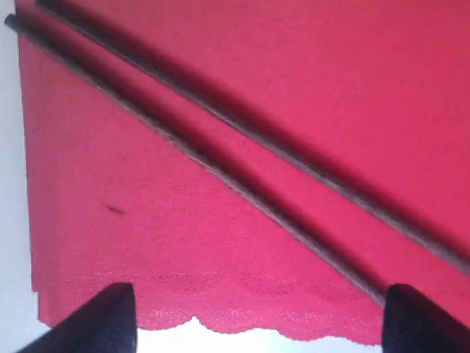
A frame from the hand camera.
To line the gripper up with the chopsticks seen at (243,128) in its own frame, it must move 0.036 meters up.
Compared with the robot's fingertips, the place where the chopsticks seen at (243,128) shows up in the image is higher.
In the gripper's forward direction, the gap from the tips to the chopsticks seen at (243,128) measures 0.074 meters.
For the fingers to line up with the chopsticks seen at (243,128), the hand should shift 0.007 meters to the left.
